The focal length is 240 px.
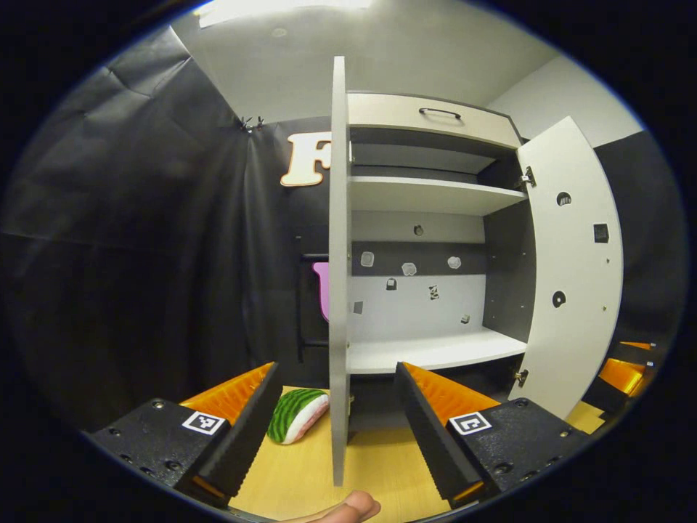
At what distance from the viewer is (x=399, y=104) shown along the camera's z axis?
0.230 meters

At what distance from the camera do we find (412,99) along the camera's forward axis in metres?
0.230

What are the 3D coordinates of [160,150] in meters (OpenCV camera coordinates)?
(-0.380, -0.262, 0.304)

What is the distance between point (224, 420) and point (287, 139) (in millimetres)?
615

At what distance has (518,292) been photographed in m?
0.258

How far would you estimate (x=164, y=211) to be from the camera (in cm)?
33.9

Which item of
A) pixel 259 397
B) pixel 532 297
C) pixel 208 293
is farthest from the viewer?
pixel 208 293

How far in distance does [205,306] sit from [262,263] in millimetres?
169

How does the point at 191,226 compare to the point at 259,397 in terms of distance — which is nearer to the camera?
the point at 259,397

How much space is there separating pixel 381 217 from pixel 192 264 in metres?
0.391

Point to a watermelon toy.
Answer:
(297, 414)

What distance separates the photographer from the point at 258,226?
487mm

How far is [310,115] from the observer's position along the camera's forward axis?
525 millimetres

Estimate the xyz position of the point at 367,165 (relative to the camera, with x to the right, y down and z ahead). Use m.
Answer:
(0.033, -0.182, 0.357)

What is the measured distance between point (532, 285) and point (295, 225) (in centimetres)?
44.9

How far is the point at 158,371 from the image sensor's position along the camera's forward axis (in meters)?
0.294

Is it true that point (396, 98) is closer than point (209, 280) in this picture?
Yes

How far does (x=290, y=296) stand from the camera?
1.530 feet
